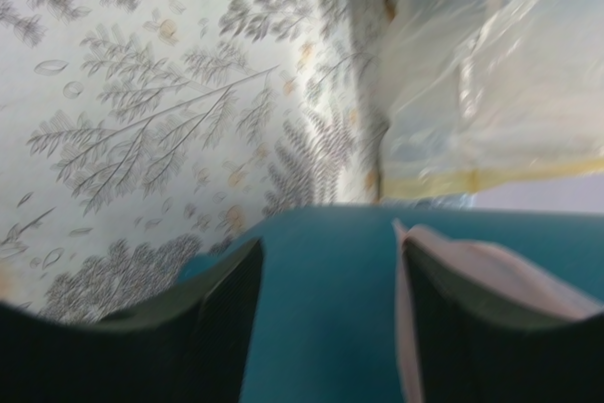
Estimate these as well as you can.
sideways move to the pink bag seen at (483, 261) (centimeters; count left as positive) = -5.3
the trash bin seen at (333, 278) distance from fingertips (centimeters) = 1.8
